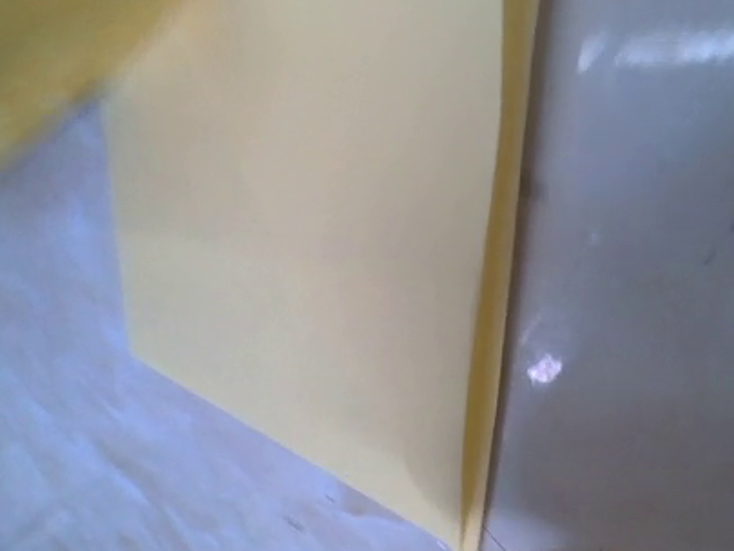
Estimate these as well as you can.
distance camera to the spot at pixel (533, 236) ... 82 millimetres.
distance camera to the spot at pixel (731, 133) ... 64 millimetres.
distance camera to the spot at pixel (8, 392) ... 222 millimetres.
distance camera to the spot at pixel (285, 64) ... 102 millimetres.
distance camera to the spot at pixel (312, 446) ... 123 millimetres.
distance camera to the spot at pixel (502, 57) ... 79 millimetres.
